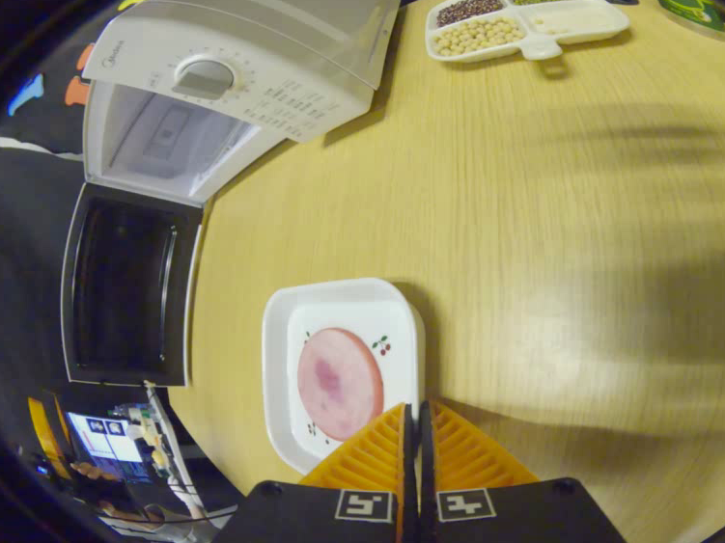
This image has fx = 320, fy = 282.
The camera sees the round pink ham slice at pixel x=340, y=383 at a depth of 174 mm.
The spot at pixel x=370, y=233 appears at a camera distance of 194 mm.
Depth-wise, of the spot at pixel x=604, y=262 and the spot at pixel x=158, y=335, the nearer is the spot at pixel x=604, y=262.
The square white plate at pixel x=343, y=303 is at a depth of 192 mm.
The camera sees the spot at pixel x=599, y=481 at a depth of 72 mm.
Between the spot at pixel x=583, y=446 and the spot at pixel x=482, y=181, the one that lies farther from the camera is the spot at pixel x=482, y=181.
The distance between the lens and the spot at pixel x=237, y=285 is 334 mm.
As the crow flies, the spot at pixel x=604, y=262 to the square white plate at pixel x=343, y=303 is 147 mm.
